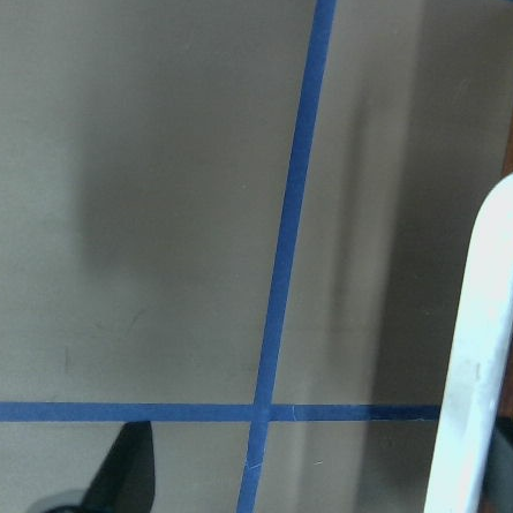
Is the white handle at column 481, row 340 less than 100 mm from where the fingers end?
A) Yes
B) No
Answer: A
